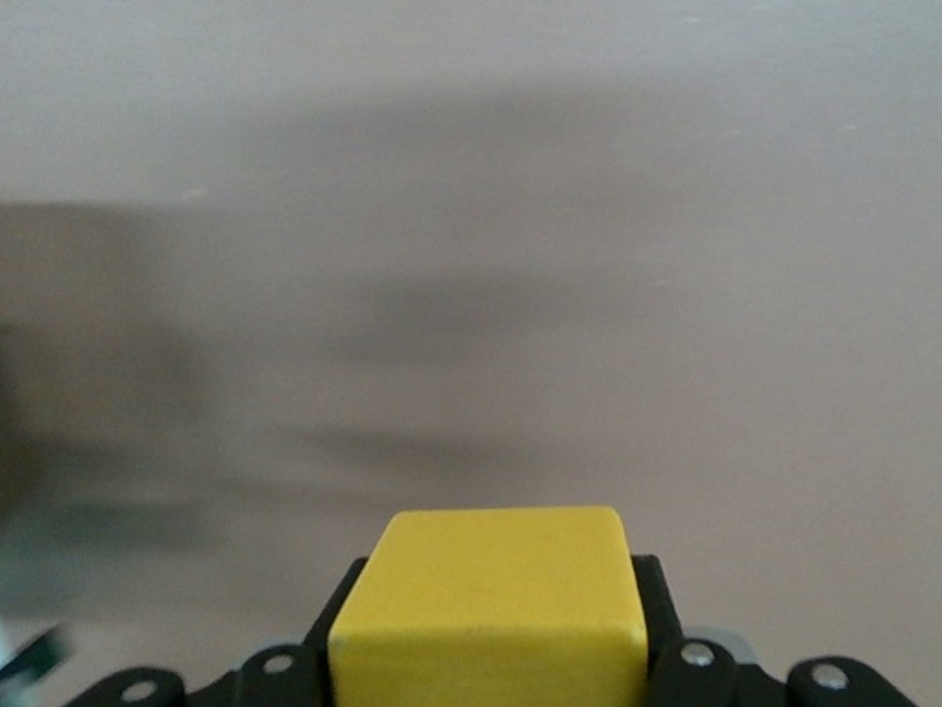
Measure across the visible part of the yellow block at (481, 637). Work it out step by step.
Physical span ≈ 5.2 cm
Opposite edges: (329, 637), (645, 637)
Span in pixels = 645 − 329 = 316 px
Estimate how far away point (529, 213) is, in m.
0.439
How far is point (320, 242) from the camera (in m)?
0.465
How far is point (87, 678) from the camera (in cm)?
67.0
